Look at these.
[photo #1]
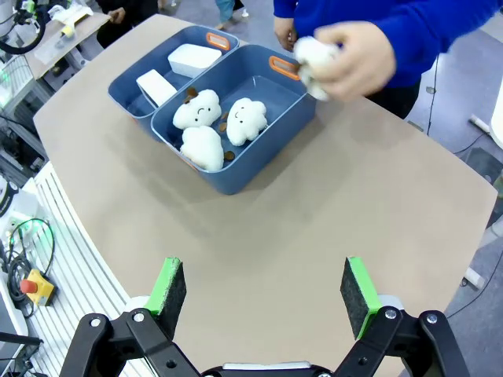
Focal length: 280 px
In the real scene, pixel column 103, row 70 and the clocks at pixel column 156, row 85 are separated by 397 mm, point to point.
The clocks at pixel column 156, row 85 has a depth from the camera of 541 mm.
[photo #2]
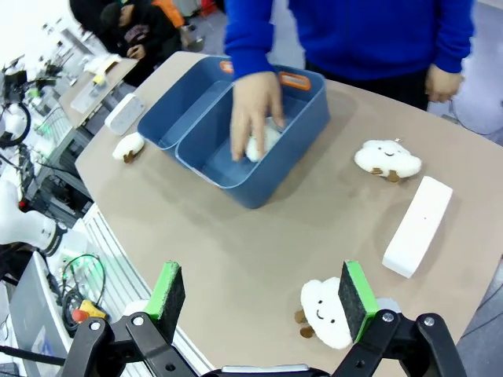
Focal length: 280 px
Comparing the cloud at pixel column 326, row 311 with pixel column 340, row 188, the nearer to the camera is the cloud at pixel column 326, row 311.
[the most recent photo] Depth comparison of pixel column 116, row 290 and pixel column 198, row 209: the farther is pixel column 116, row 290.
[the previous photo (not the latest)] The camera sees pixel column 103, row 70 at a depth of 768 mm.
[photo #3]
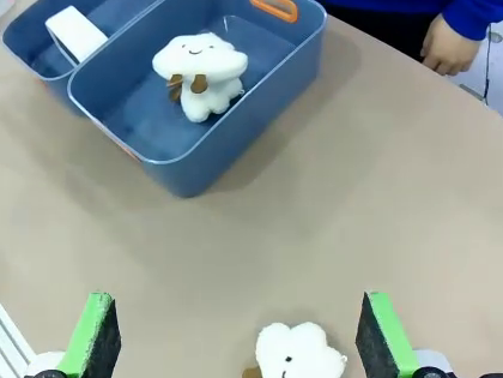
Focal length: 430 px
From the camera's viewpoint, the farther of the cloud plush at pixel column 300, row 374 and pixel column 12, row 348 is pixel column 12, row 348.
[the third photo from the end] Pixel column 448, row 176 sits 440 mm from the camera.
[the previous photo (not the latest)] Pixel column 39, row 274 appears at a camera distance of 870 mm.
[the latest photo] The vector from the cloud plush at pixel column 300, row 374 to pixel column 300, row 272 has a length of 111 mm.
